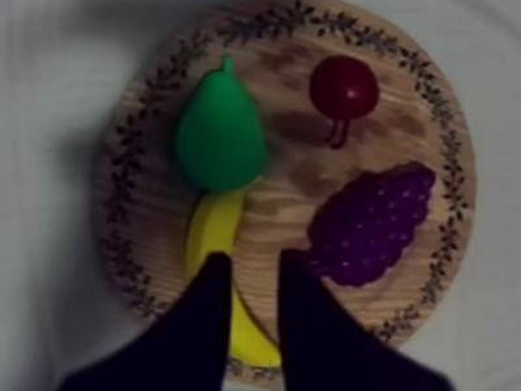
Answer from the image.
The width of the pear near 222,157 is 60 millimeters.
